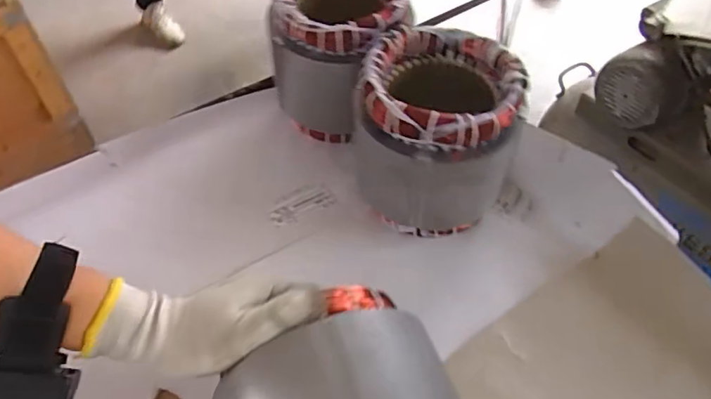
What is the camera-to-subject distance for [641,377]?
439mm

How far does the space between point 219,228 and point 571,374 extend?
1.229 ft

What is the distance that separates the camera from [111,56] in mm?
2233

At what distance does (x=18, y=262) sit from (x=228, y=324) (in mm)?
123

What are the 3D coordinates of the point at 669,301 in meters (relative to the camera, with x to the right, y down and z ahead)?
(0.268, 0.087, 0.455)

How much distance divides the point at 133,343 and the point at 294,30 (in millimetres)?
337

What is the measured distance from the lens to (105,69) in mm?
2225

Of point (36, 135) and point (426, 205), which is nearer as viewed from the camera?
point (426, 205)

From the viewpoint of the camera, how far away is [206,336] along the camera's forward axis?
33.1 centimetres

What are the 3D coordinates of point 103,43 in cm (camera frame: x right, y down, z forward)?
(-106.7, -66.3, 226.3)

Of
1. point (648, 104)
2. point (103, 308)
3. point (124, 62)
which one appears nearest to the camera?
point (103, 308)

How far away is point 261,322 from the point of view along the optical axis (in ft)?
1.07

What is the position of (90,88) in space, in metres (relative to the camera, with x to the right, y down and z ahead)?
(-1.094, -0.457, 2.203)

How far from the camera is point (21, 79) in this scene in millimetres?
1553

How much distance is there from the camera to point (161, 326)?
0.33 m

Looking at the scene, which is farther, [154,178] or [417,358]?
[154,178]

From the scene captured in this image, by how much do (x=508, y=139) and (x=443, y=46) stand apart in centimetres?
12.1

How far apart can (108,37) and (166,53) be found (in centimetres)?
23.6

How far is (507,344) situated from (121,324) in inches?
12.53

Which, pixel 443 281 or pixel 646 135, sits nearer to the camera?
pixel 443 281

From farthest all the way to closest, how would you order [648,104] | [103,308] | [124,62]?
[124,62]
[648,104]
[103,308]

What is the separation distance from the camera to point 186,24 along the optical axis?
8.887 ft

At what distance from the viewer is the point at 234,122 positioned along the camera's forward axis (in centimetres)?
65.4
